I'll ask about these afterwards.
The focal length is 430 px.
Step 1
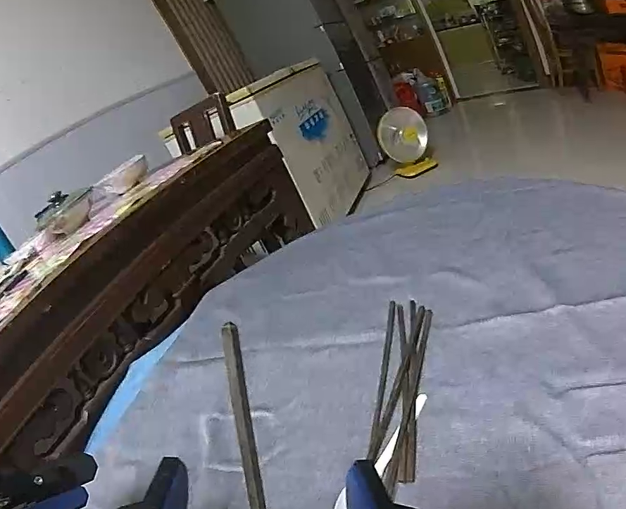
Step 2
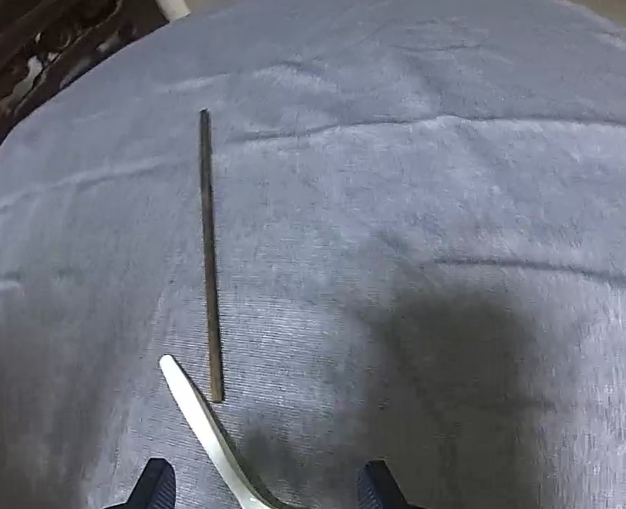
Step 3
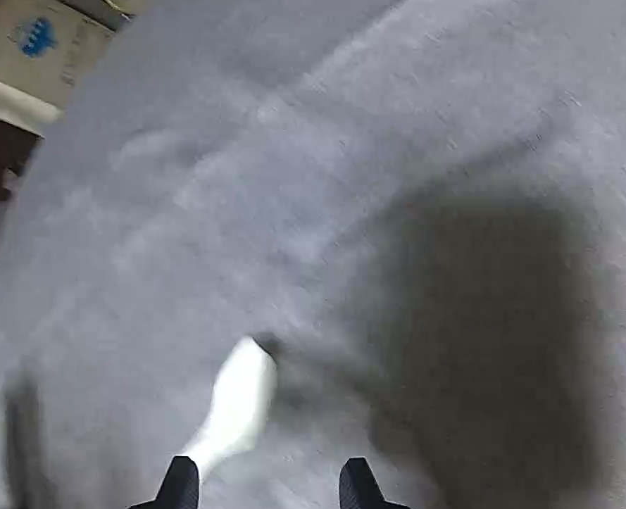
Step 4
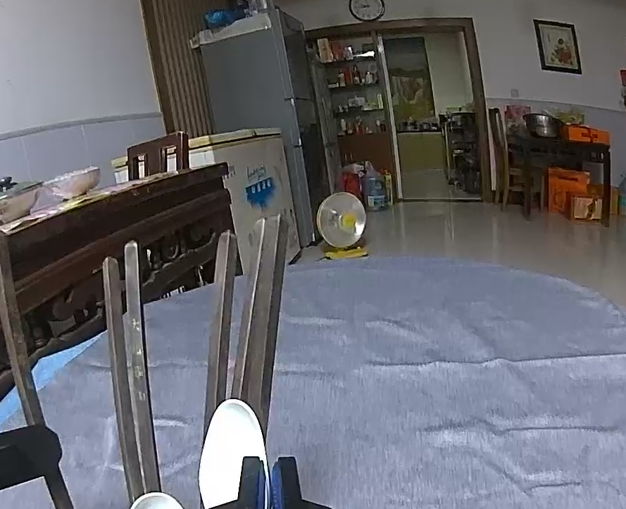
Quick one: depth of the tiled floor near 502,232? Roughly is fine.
324 cm
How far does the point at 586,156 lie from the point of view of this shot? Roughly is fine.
336 cm
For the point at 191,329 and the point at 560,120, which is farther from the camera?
the point at 560,120
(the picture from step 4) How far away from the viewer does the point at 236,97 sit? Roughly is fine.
295 cm
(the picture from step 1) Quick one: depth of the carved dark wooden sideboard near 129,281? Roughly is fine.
64 cm
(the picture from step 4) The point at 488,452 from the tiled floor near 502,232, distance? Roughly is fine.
327 cm
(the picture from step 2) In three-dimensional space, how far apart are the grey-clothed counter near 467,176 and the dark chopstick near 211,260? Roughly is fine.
15 cm
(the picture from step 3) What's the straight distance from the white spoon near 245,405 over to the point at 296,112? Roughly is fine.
16 cm
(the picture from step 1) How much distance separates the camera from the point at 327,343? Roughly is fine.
49 cm
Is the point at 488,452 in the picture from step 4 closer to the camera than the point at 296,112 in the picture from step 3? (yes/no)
no
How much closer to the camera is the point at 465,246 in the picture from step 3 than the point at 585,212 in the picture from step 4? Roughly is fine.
333 cm
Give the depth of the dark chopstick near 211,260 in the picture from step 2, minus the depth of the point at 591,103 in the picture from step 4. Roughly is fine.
-347 cm
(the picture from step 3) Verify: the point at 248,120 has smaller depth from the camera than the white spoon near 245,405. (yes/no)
no
